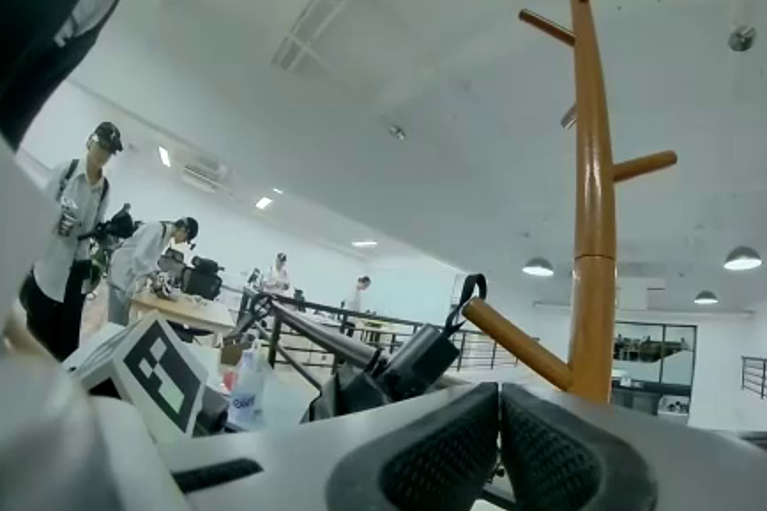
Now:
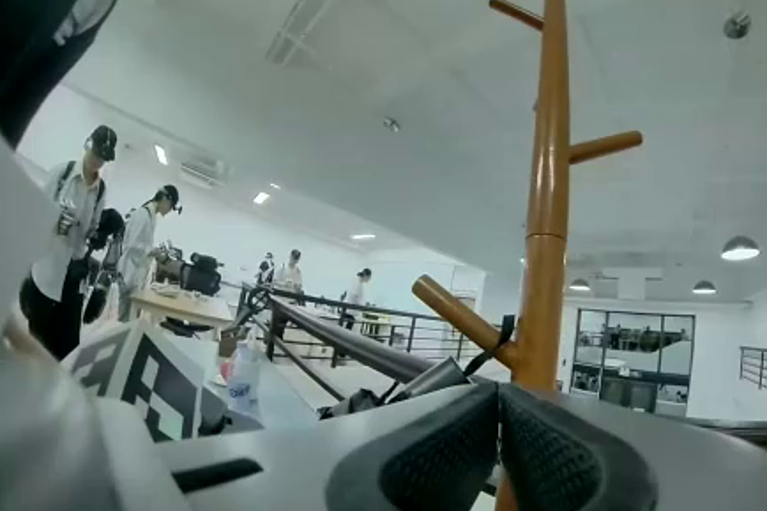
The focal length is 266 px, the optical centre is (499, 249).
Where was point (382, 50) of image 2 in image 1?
[389, 58]
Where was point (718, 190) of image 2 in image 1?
[720, 200]
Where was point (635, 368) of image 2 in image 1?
[636, 378]
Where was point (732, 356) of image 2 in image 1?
[734, 366]
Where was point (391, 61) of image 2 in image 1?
[398, 69]
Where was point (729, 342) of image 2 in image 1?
[730, 352]
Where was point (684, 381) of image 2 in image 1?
[686, 391]
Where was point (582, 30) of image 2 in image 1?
hidden
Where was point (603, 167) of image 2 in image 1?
hidden
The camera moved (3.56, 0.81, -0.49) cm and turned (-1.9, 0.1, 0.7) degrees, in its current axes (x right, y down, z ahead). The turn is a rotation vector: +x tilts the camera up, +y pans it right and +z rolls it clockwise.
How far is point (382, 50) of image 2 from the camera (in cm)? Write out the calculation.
Match in image 1: (389, 58)
Lens distortion: too large to triangulate
Depth by eye ≈ 222.0 cm
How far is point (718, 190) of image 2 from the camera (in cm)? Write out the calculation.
Match in image 1: (720, 200)
Lens distortion: too large to triangulate
Depth by eye ≈ 323.2 cm
